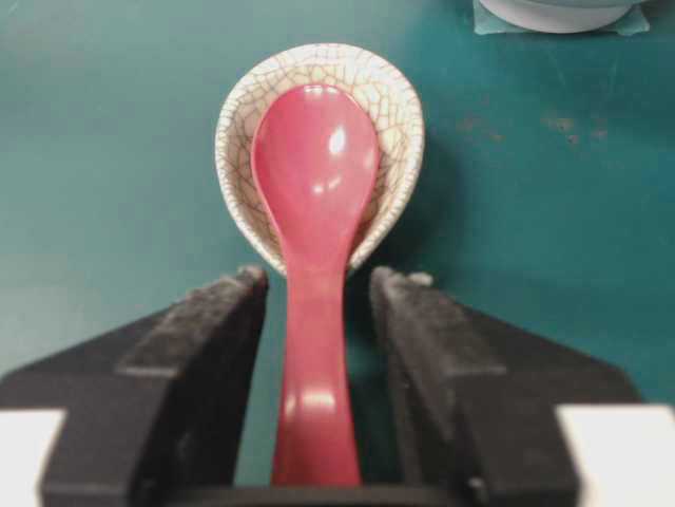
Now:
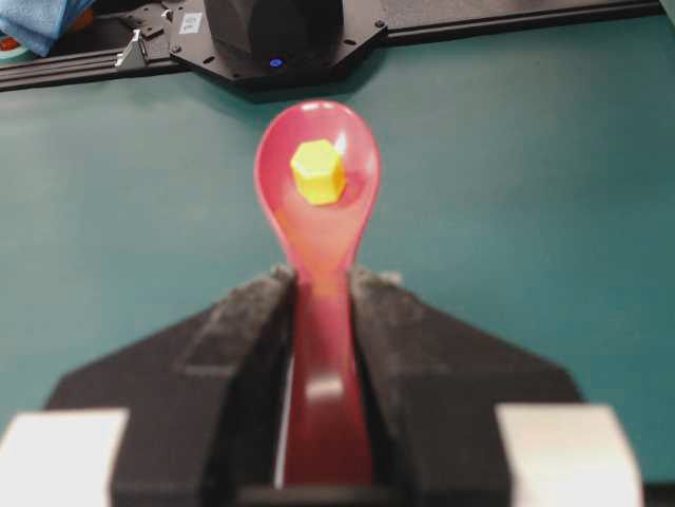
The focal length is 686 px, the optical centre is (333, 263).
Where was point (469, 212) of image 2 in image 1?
out of view
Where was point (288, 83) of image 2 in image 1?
out of view
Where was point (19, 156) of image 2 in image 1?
out of view
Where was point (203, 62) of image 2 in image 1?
out of view
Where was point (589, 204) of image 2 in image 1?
out of view
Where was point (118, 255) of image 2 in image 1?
out of view
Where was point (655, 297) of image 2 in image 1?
out of view
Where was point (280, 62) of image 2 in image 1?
out of view
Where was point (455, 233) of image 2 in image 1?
out of view
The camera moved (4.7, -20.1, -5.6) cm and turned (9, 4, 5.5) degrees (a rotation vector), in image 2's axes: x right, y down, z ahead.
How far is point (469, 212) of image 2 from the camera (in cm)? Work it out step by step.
Match in image 1: out of view, so can't triangulate
Depth ≈ 50.0 cm
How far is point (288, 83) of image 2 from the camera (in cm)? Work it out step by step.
Match in image 1: out of view, so can't triangulate
Depth ≈ 62.4 cm
